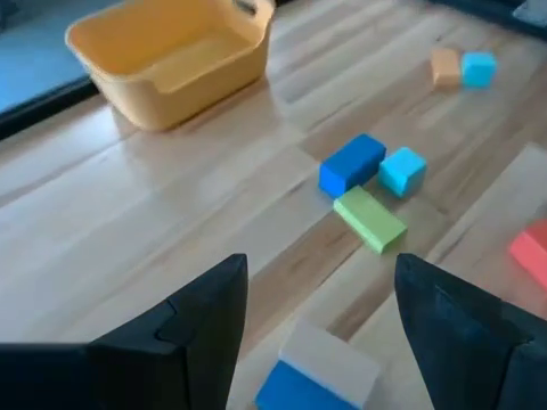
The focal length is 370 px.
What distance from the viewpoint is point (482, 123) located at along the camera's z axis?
396 mm

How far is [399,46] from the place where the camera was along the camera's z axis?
0.494 meters

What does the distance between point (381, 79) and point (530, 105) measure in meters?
0.174

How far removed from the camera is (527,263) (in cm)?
28.3

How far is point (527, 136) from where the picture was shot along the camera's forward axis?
381mm

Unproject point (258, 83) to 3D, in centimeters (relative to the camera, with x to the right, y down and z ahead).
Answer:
(-1.8, -14.9, 45.7)

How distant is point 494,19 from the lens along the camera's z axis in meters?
0.515

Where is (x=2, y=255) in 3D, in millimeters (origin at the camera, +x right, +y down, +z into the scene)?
(-233, 44, 327)

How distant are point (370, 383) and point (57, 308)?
0.792 feet

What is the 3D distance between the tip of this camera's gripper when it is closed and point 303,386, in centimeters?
15.3

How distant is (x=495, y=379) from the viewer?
61 millimetres

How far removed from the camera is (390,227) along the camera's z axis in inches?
11.97

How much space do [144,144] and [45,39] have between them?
2.495 metres

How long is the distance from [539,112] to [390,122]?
17.4cm

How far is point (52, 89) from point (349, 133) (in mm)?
352

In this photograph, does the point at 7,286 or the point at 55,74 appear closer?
the point at 7,286

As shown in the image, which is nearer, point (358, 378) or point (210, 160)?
point (358, 378)

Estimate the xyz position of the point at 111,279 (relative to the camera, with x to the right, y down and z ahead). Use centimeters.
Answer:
(-13.2, 6.1, 30.7)

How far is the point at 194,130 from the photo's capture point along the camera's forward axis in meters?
0.411

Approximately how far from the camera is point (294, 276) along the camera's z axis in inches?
11.76

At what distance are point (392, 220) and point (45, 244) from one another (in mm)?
303

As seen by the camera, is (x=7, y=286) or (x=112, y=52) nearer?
(x=7, y=286)

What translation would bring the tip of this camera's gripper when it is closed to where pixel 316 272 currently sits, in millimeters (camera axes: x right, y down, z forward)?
(19, 35, 191)

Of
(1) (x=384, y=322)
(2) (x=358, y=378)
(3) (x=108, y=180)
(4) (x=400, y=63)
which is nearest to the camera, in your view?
(2) (x=358, y=378)

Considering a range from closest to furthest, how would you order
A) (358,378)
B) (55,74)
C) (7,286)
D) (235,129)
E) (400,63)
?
1. (358,378)
2. (7,286)
3. (235,129)
4. (400,63)
5. (55,74)

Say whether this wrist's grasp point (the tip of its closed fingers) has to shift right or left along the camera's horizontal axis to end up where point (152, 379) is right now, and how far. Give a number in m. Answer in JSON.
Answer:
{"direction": "left", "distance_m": 0.032}

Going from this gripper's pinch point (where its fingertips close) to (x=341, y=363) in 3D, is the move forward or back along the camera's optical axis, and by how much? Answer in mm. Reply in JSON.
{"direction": "forward", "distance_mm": 120}
